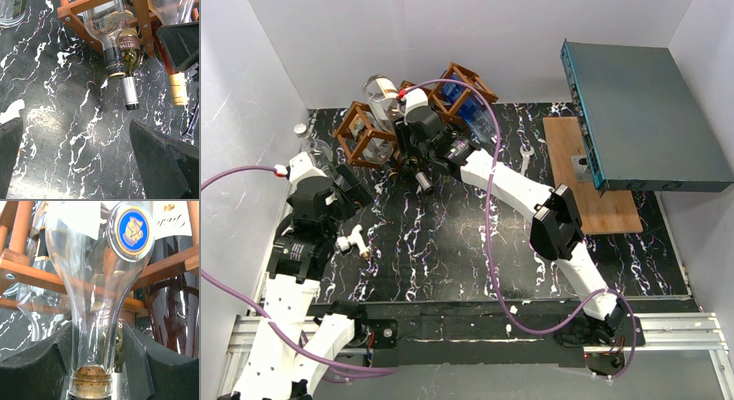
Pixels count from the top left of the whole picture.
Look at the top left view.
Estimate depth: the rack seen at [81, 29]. around 306 millimetres
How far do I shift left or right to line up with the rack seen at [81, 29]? right 8 millimetres
